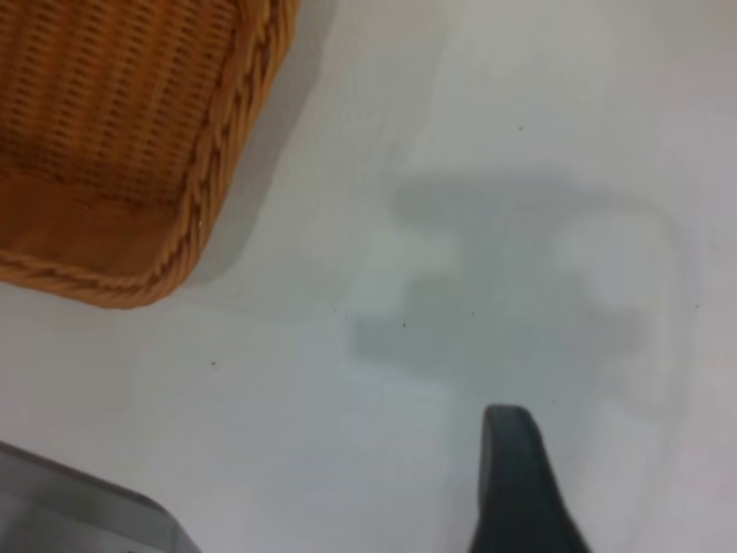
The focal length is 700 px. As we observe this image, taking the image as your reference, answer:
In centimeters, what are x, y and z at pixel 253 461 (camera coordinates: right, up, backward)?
(-6.1, -10.1, -39.8)

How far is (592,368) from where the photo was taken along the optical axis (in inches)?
15.34

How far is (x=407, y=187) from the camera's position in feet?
1.251

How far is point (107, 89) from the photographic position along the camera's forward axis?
1.189 feet

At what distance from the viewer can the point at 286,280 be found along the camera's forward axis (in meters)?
0.387

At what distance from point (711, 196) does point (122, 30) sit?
32.0 cm

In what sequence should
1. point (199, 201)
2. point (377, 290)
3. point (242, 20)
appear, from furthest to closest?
point (377, 290) > point (242, 20) > point (199, 201)

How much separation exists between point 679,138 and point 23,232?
33.2 centimetres

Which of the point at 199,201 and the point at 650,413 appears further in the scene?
the point at 650,413

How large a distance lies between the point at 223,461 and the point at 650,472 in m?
0.239

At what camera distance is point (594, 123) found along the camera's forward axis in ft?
1.236

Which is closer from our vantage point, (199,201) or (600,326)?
(199,201)

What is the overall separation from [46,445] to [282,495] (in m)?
0.136

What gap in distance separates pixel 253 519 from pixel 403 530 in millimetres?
85

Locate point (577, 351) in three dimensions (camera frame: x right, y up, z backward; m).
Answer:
(0.119, -0.038, -0.389)

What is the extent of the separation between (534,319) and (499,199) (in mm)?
69

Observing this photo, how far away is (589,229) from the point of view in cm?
38.2

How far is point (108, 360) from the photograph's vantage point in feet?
1.289

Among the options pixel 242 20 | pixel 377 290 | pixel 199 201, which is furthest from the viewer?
pixel 377 290

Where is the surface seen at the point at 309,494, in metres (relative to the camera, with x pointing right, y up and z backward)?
(-0.030, -0.121, -0.399)

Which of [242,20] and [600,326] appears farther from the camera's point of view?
[600,326]

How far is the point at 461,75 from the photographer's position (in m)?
0.375

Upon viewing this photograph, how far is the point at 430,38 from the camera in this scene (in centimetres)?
37.4
